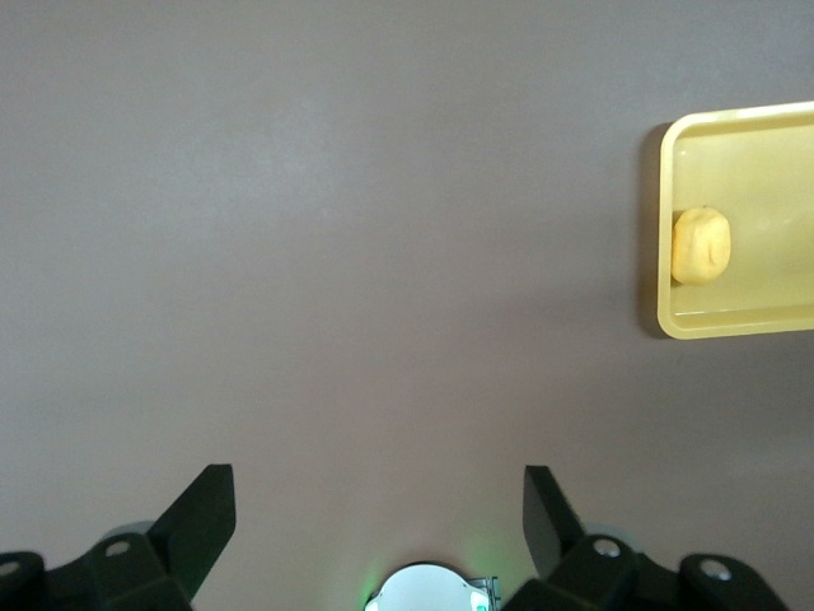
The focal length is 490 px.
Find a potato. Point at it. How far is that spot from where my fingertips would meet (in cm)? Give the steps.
Where the fingertips would meet: pixel (379, 497), depth: about 16.4 cm
Potato: pixel (702, 241), depth: about 55.6 cm
Forward = object depth - fingertip depth = 55.6 - 16.4 = 39.2 cm
Right of the fingertips: about 34.2 cm
Down from the fingertips: about -14.1 cm
Straight-line distance = sqrt(forward^2 + right^2 + down^2) = sqrt(39.2^2 + 34.2^2 + (-14.1)^2) = 53.9 cm
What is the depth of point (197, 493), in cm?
12.9
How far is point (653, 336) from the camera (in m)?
0.62
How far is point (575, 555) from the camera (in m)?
0.10
